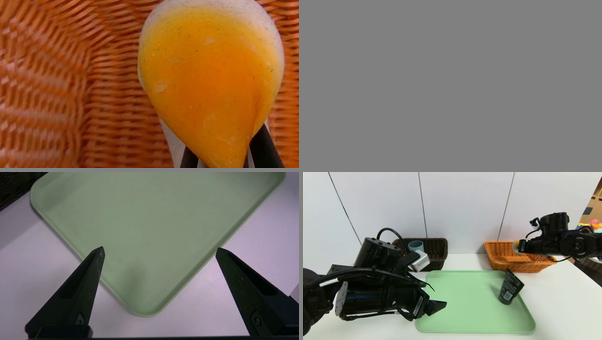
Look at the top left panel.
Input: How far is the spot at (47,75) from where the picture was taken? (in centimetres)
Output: 23.5 cm.
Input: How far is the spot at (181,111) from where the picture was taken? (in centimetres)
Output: 9.1 cm.
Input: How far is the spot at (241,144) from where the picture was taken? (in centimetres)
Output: 8.6 cm.
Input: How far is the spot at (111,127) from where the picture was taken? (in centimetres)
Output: 24.7 cm.
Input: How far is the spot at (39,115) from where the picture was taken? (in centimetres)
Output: 22.6 cm.
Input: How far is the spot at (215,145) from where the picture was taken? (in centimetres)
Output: 8.7 cm.
